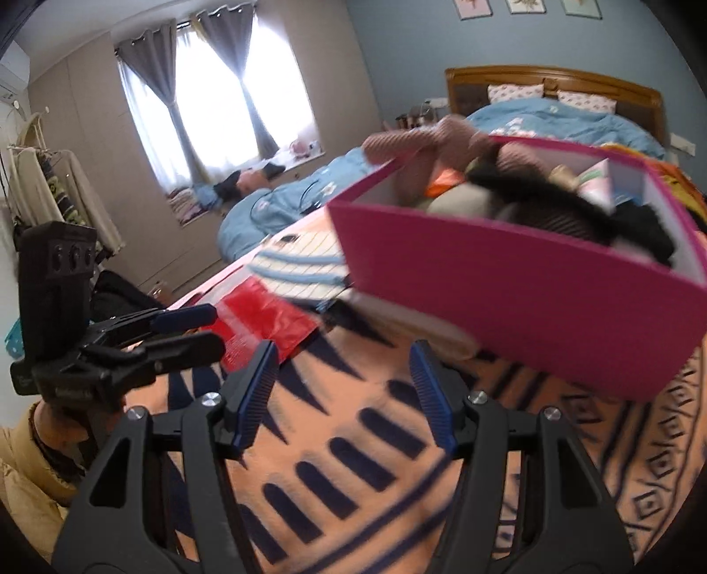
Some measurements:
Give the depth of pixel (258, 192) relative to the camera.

Around 1101 millimetres.

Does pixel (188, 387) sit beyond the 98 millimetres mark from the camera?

Yep

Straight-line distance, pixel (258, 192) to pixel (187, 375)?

About 998 millimetres.

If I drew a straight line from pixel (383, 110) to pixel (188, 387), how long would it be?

Looks like 2945 millimetres.

